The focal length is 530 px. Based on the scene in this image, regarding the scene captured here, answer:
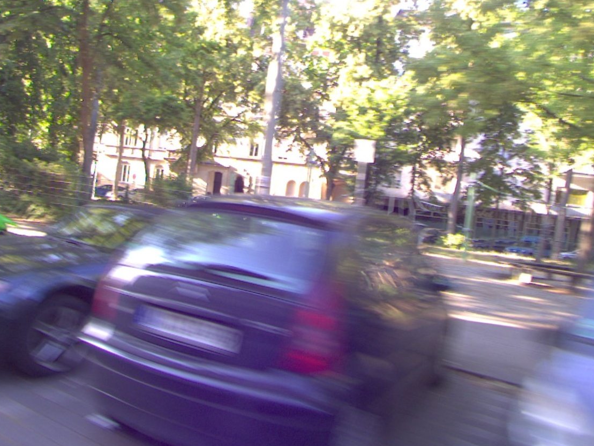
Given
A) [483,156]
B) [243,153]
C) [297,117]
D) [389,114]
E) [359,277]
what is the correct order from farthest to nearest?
[243,153], [483,156], [297,117], [389,114], [359,277]

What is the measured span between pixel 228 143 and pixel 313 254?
4590 centimetres

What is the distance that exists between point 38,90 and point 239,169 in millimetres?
31585

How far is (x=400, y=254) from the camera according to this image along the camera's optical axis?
11.6 feet

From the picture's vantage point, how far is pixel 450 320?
15.4 feet

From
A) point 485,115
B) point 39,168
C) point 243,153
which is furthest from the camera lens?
point 243,153

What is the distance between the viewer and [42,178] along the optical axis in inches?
590

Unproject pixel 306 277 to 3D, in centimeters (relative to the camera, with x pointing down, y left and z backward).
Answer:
(29, -5, -289)

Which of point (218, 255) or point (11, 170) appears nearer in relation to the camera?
point (218, 255)

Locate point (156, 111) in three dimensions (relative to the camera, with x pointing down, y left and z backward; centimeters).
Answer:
(-473, 622, -2315)

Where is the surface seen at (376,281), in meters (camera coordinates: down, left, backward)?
(0.31, -0.44, -2.93)

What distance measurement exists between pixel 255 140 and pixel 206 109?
8.90 m

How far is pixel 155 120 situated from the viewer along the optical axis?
2519 cm

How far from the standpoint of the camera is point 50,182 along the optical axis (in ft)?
48.8

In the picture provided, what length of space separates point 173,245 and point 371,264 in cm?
118

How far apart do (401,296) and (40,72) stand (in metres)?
21.8

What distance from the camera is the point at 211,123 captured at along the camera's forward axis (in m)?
42.0

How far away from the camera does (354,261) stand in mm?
2846

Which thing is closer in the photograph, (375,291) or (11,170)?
(375,291)

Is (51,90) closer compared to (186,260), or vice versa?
(186,260)

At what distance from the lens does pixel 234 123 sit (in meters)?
44.6

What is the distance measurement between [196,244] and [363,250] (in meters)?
0.98

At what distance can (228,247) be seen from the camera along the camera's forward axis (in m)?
2.97
